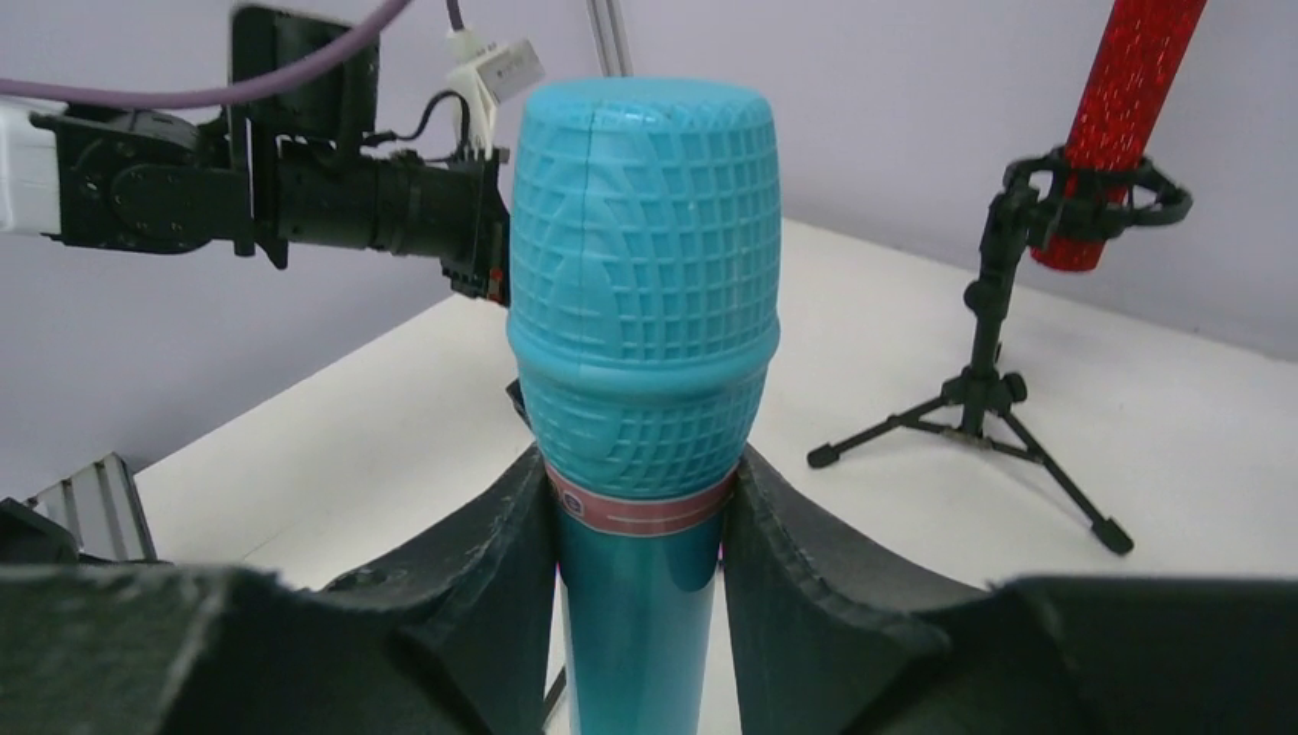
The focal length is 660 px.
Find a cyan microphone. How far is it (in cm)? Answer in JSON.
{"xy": [646, 172], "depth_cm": 8.5}
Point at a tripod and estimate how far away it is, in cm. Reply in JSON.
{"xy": [1075, 213], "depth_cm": 36.6}
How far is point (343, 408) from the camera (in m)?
0.657
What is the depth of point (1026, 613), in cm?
3.6
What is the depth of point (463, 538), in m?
0.089
